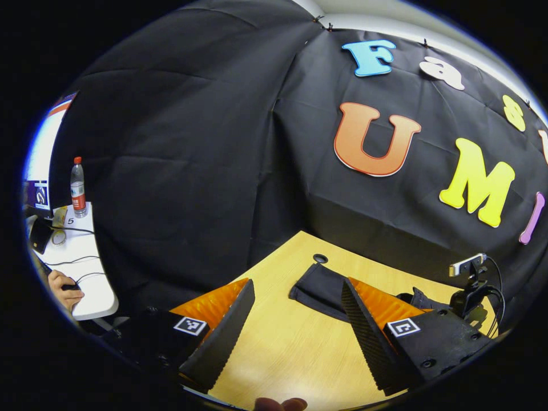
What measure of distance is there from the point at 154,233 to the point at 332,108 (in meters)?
0.938

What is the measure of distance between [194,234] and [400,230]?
847 millimetres

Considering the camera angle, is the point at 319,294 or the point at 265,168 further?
the point at 265,168

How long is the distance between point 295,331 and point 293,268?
24.3 cm

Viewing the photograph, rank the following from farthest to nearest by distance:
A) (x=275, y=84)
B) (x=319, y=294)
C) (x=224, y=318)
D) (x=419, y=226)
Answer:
1. (x=275, y=84)
2. (x=419, y=226)
3. (x=319, y=294)
4. (x=224, y=318)

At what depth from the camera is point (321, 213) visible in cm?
71.8

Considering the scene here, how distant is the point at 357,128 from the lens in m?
0.583

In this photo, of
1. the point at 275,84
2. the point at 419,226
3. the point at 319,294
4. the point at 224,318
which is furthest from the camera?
the point at 275,84

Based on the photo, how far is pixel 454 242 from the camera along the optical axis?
437mm

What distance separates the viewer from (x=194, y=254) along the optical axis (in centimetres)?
77.6

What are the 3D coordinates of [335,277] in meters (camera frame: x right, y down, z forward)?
(0.184, 0.257, 0.504)

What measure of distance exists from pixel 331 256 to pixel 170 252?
2.283ft

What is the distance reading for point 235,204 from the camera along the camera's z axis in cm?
78.7

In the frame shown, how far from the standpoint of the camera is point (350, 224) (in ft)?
2.174

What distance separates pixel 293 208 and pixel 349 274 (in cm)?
40.8

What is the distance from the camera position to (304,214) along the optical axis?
2.571 ft

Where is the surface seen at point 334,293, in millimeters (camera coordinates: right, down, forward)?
(160, 278, 433)

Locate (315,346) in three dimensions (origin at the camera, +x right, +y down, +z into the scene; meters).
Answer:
(0.066, 0.321, 0.256)

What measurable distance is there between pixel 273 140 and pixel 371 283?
2.398 ft

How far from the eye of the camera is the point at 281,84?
64.6 cm

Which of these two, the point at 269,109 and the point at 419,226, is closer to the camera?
the point at 419,226

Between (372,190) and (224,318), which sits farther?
(372,190)

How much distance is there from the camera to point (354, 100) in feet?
1.862
